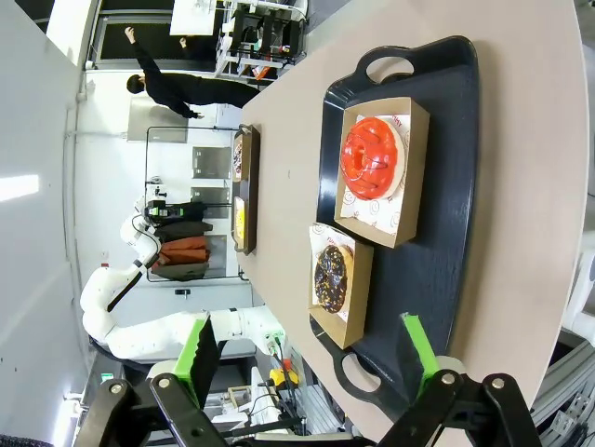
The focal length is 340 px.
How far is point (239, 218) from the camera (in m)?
1.03
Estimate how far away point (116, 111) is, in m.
3.84
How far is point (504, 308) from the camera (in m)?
0.23
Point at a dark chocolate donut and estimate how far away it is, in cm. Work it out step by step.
Position in the image: (331, 269)
Edges: (330, 245), (330, 312)
Size in pixels = 312 - 245 = 67 px
Actual size: about 9.3 cm
Distance from the camera = focal length * actual size / size in pixels = 340 * 9.3 / 67 = 47.2 cm
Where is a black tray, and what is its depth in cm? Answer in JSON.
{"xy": [418, 275], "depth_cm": 33.3}
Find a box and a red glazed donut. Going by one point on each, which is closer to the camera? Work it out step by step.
Box: at (344, 326), depth: about 42.7 cm
Red glazed donut: at (373, 158), depth: about 34.1 cm
Depths: 34.1 < 42.7
Closer to the camera: red glazed donut
